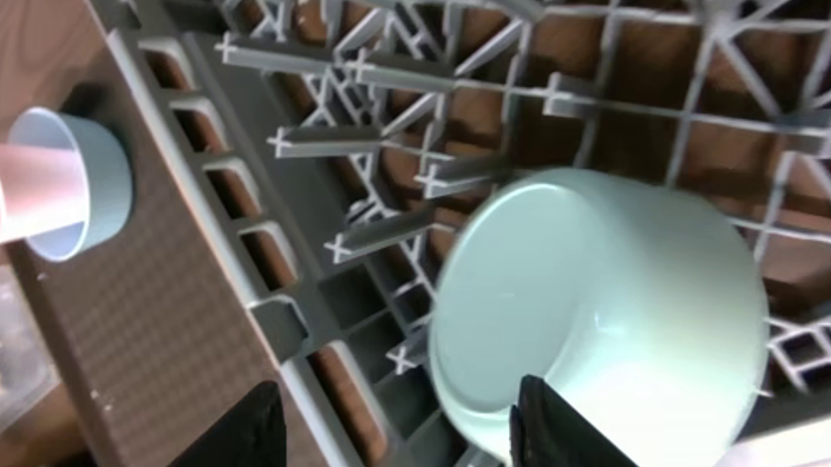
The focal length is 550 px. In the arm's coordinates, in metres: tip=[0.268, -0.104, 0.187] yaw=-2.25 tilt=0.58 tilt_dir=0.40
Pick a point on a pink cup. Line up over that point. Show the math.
Pink cup: pixel (19, 181)
Where the gripper would land: (534, 295)
Gap right in the image ≈ -0.381 m
Gap up in the image ≈ 0.016 m
Image right, in the arm's axes = (cos(yaw), sin(yaw)) = (cos(-2.25), sin(-2.25)) = (-0.628, -0.778)
Image up, in the arm's axes = (-sin(yaw), cos(yaw)) = (0.778, -0.628)
Move = gap right × image right + gap up × image up = -0.381 × (-0.628, -0.778) + 0.016 × (0.778, -0.628) = (0.252, 0.286) m
New position = tip + move = (0.268, -0.104) + (0.252, 0.286) = (0.520, 0.182) m
Distance to move = √(0.252² + 0.286²) = 0.381 m
Already lined up (within 0.02 m)? 0.381 ≥ 0.02, so no
